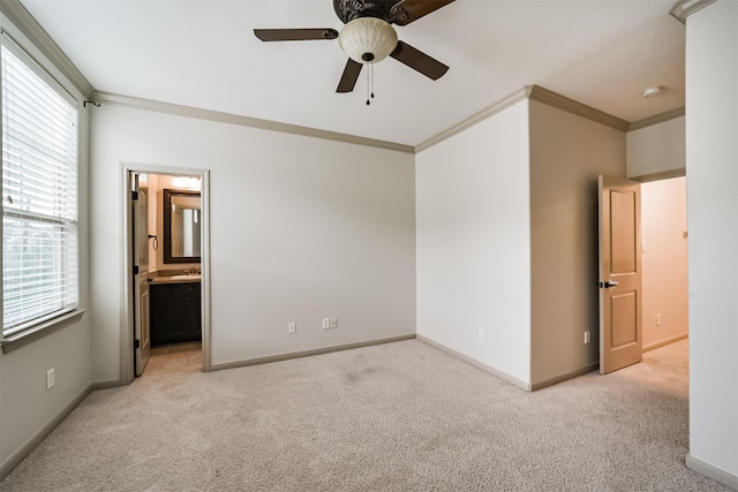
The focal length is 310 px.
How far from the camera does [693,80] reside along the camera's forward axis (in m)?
1.78

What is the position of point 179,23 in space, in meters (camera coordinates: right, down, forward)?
(-1.18, -1.39, 1.96)

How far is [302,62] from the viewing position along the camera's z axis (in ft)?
7.73

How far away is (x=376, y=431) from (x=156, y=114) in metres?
3.40

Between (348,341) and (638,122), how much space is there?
4019mm

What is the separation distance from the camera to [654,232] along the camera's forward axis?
12.4 ft

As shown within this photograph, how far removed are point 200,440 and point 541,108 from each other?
3724 millimetres

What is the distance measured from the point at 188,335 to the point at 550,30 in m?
4.83

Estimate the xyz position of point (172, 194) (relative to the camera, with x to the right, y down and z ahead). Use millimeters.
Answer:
(-2725, -719, 4340)

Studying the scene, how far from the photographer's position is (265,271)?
11.2 ft

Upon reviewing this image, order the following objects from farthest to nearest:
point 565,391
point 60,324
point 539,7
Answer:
point 565,391, point 60,324, point 539,7

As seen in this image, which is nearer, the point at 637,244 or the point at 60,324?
the point at 60,324

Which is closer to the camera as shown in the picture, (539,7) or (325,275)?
(539,7)

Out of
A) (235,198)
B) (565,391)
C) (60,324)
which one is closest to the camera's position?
(60,324)

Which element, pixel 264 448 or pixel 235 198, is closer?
pixel 264 448

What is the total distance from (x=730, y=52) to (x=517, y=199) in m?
1.45

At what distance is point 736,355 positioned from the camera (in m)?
1.64

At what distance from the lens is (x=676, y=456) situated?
1889 mm

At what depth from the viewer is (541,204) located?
2.80 meters

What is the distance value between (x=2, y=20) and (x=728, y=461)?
4.66 meters

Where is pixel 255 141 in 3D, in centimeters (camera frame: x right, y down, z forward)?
(-123, -113, 339)

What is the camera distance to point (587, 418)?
2301 millimetres

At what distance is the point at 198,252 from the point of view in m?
4.50
